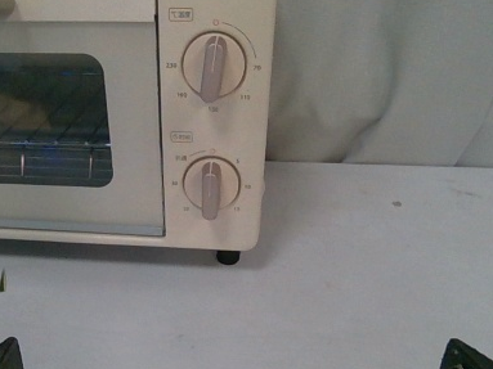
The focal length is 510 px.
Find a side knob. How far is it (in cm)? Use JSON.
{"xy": [214, 63], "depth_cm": 28.0}
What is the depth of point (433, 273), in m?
0.38
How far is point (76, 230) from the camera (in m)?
0.36
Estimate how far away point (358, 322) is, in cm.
33.6
